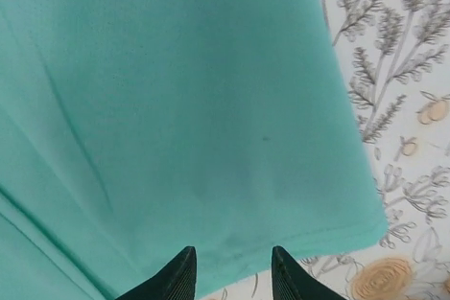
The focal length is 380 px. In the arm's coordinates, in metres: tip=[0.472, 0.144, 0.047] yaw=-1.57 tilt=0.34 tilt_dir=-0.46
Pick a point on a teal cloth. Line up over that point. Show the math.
Teal cloth: pixel (126, 119)
Going straight down, the gripper lands at: (223, 208)
Gap right in the picture ≈ -0.038 m
Gap up in the picture ≈ 0.045 m
Picture right, in the arm's axes = (cos(yaw), sin(yaw)) = (cos(-1.57), sin(-1.57)) = (0.001, -1.000)
Picture up, in the arm's axes = (-sin(yaw), cos(yaw)) = (1.000, 0.001)
Move = gap right · picture right + gap up · picture up = -0.038 · (0.001, -1.000) + 0.045 · (1.000, 0.001) = (0.045, 0.038) m
Goal = tip + move = (0.472, 0.144) + (0.045, 0.038) = (0.517, 0.182) m
Distance to move = √(0.045² + 0.038²) = 0.059 m
Lined up before moving (within 0.02 m)? 0.059 ≥ 0.02, so no
